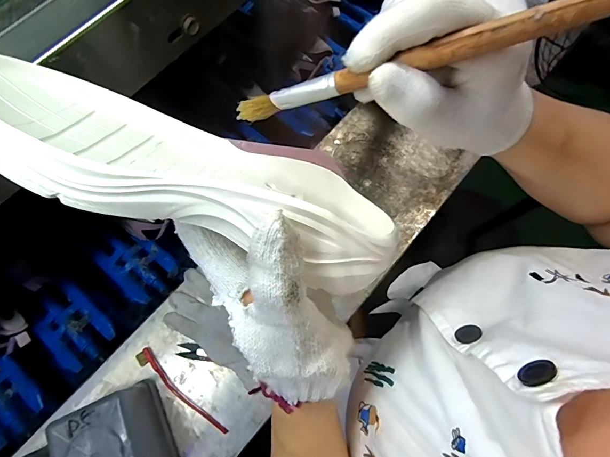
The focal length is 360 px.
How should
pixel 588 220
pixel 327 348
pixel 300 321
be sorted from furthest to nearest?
1. pixel 588 220
2. pixel 327 348
3. pixel 300 321

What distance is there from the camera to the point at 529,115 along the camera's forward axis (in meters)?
0.221

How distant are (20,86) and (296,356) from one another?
20.5cm

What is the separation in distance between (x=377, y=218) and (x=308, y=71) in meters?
0.587

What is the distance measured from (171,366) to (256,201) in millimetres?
460

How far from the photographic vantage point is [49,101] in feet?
0.637

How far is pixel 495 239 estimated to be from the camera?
137.6cm

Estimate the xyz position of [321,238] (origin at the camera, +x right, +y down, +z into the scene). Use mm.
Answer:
(8, 5, 176)

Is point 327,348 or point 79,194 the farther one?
point 327,348

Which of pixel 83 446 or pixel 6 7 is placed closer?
pixel 6 7

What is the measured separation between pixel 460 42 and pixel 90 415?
50.1 cm

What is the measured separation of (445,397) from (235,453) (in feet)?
1.361

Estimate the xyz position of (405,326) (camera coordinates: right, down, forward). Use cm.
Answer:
(8.2, 8.0, 29.9)

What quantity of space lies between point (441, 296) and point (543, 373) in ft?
0.369

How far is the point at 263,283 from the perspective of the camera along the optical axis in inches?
6.58

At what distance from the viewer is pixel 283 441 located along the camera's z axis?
0.237m

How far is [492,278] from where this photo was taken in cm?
27.9

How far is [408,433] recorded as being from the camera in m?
0.223

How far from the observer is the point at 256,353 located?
7.53 inches

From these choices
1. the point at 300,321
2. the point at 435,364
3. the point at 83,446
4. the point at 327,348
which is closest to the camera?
the point at 300,321

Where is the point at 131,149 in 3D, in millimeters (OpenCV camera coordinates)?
(-98, -45, 202)

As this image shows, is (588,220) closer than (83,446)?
Yes

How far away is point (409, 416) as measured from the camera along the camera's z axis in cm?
22.9
